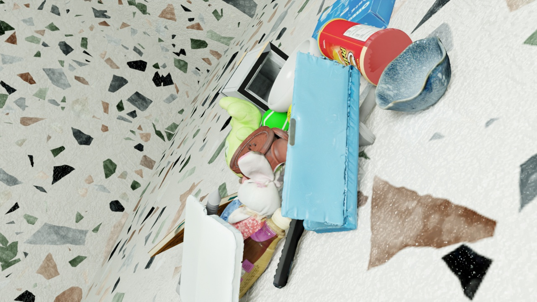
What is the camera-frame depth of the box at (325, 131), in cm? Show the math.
Opposite edges: (322, 56), (317, 233)
True span parallel to the image plane ~ 24.4 cm
Apparent span = sqrt((322 - 317)**2 + (233 - 56)**2) = 177 px
Focal length ~ 380 px
Distance = focal length * true span / apparent span = 380 * 24.4 / 177 = 52.4 cm
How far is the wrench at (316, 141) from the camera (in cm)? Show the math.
Opposite edges: (324, 81), (319, 205)
True span parallel to the image plane ~ 22.1 cm
Apparent span = sqrt((324 - 319)**2 + (205 - 81)**2) = 124 px
Distance = focal length * true span / apparent span = 380 * 22.1 / 124 = 67.7 cm
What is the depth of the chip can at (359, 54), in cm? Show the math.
Opposite edges: (327, 21), (393, 60)
True span parallel to the image plane ~ 13.2 cm
Apparent span = sqrt((393 - 327)**2 + (60 - 21)**2) = 77 px
Distance = focal length * true span / apparent span = 380 * 13.2 / 77 = 65.1 cm
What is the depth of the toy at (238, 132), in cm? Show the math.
Opposite edges: (221, 98), (229, 167)
True span parallel to the image plane ~ 16.7 cm
Apparent span = sqrt((229 - 221)**2 + (167 - 98)**2) = 69 px
Distance = focal length * true span / apparent span = 380 * 16.7 / 69 = 92.0 cm
